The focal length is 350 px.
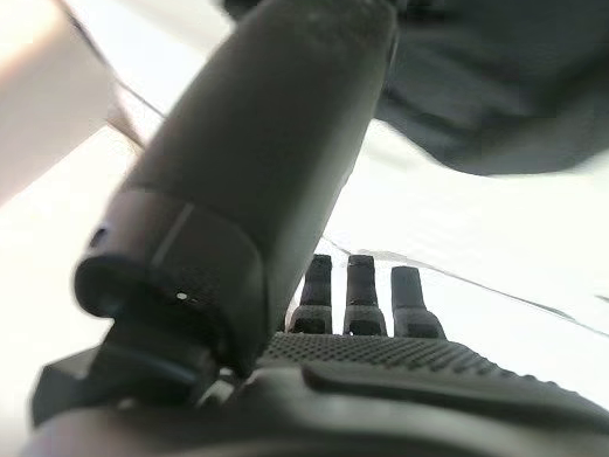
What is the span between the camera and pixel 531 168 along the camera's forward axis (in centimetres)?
33.7

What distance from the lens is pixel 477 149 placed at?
357mm

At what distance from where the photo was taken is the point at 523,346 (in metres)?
0.592

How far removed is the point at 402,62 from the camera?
339 mm

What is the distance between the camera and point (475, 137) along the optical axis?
13.78 inches

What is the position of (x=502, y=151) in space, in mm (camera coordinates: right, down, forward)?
(188, -73, 344)

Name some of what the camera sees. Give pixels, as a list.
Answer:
- garment [542,63]

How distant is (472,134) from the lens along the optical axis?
1.151 feet

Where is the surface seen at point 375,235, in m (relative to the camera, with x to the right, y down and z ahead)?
(0.134, 0.014, 0.660)

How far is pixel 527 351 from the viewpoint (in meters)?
0.589

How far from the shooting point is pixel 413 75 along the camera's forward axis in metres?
0.343
